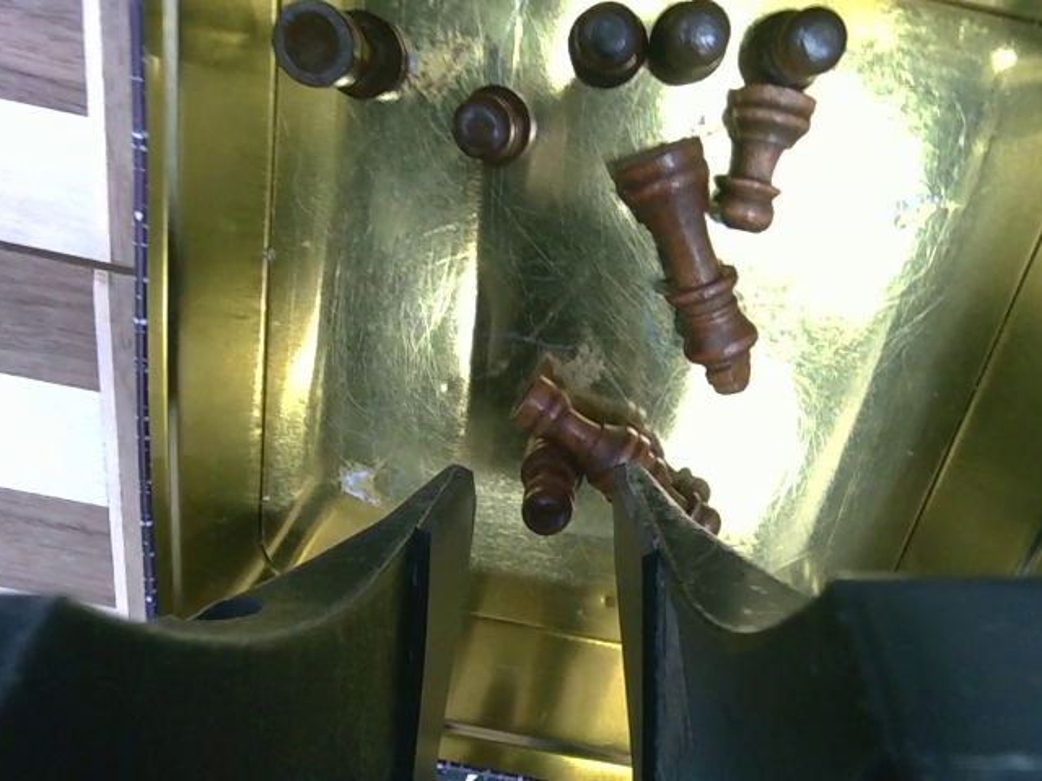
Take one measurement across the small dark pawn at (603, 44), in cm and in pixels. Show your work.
Actual size: about 1.4 cm
Endpoints: (569, 44), (647, 44)
Size in pixels = 647 - 569 = 78 px
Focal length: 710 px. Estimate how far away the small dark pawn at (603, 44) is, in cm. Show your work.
Depth = focal length * actual size / size in pixels = 710 * 1.4 / 78 = 12.7 cm
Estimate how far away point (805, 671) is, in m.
0.043
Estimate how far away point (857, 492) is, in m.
0.180
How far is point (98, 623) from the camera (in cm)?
3.7
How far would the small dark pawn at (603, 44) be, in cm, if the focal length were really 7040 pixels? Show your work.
Depth = focal length * actual size / size in pixels = 7040 * 1.4 / 78 = 126.4 cm
